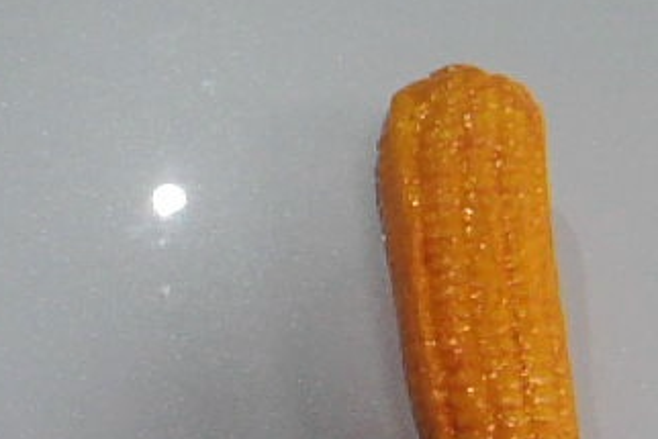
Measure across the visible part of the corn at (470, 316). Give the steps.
Actual span ≈ 4.0 cm
Opposite edges: (399, 325), (561, 306)
Span in pixels = √((561 − 399)² + (325 − 306)²) = 163 px
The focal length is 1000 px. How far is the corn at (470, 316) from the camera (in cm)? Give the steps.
Depth = focal length × actual span ÷ span in pixels = 1000 × 4.0 ÷ 163 = 24.5 cm
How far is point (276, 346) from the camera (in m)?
0.292
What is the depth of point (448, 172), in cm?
25.7
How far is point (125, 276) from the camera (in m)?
0.306
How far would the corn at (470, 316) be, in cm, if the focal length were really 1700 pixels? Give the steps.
Depth = focal length × actual span ÷ span in pixels = 1700 × 4.0 ÷ 163 = 41.7 cm
